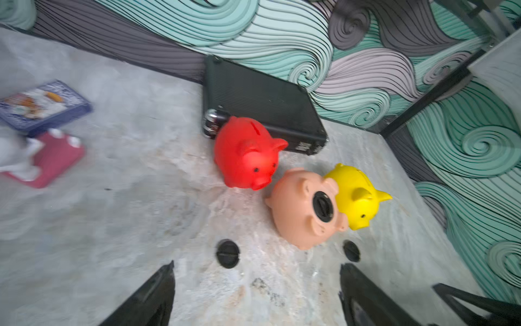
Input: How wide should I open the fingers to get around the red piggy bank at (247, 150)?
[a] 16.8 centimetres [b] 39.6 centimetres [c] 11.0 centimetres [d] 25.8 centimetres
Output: c
